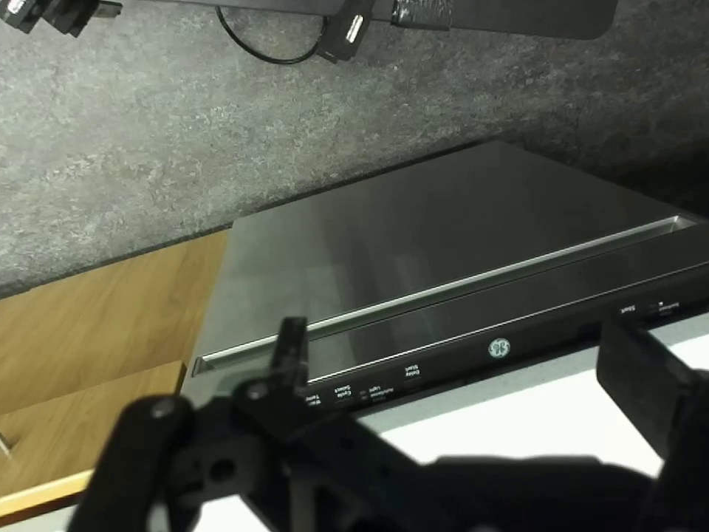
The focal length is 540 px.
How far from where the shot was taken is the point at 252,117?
1.19 m

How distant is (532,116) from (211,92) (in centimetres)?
72.2

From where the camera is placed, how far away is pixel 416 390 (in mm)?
510

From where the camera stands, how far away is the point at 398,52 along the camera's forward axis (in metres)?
1.17

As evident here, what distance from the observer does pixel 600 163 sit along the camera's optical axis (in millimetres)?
1317

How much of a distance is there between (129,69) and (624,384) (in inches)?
47.13

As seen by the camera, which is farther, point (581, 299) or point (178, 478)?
point (581, 299)

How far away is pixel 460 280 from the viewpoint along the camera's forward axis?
1.964ft

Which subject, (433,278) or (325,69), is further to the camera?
(325,69)

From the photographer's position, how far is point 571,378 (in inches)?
16.60

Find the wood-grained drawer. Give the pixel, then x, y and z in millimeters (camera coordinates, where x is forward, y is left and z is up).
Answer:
(49, 440), at (539, 306, -175)

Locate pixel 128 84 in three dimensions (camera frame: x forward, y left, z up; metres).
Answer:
(1.131, 0.473, 0.380)

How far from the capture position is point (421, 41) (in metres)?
1.17

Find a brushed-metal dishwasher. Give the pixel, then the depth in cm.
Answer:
(433, 228), 75.8 cm

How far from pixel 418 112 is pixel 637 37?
20.24 inches

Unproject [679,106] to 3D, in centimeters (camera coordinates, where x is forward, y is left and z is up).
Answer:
(129.1, -76.7, 37.8)

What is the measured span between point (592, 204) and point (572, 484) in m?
0.66

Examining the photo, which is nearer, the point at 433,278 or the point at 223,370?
the point at 223,370

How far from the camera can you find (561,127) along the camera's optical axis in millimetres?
1272
